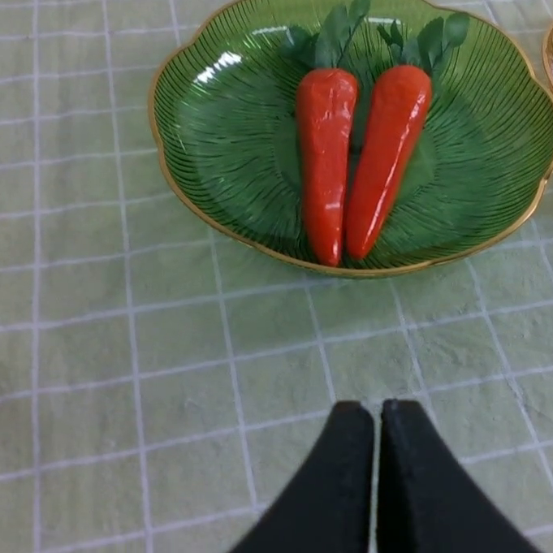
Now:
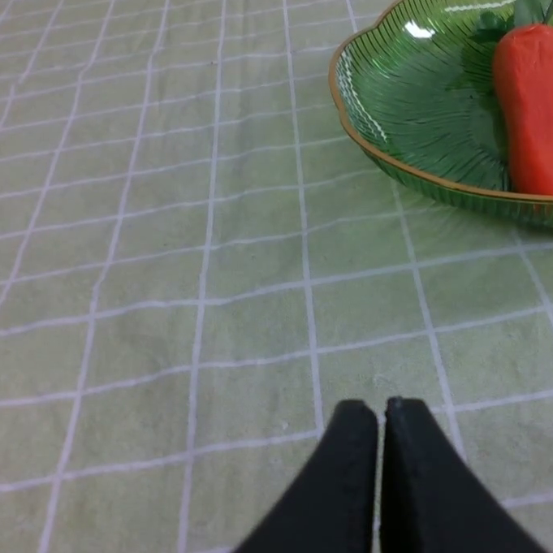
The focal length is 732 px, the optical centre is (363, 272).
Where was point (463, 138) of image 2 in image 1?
[267, 163]
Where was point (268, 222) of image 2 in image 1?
[93, 241]
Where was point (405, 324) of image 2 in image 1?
[211, 352]
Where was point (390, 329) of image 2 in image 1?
[199, 357]
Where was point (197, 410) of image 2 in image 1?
[40, 430]
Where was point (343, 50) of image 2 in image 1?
[163, 71]
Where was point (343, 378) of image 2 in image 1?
[160, 401]
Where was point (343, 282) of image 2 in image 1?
[160, 309]
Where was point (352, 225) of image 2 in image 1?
[169, 250]
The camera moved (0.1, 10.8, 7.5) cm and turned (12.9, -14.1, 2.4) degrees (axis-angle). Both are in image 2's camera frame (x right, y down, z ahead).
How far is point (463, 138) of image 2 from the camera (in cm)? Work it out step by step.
In image 1: (267, 163)
Lens distortion: small
Corrected for the turn = (267, 163) rotated by (-12.9, 14.1, -2.4) degrees = (448, 330)
Shift in y = 330 - 138 = 192 px
Pixels from centre = 330 - 272 = 58 px
Depth = (focal length × move down - pixels from centre × move ahead) / shift = (732 × 10.8 - 58 × 7.5) / 192 = (7905.6 - 435) / 192 = 7470.6 / 192 = 38.9 cm
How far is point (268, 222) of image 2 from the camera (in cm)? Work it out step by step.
In image 1: (93, 241)
Lens distortion: small
Corrected for the turn = (93, 241) rotated by (-12.9, 14.1, -2.4) degrees = (284, 412)
Shift in y = 412 - 222 = 190 px
Pixels from centre = 412 - 272 = 140 px
Depth = (focal length × move down - pixels from centre × move ahead) / shift = (732 × 10.8 - 140 × 7.5) / 190 = (7905.6 - 1050) / 190 = 6855.6 / 190 = 36.1 cm
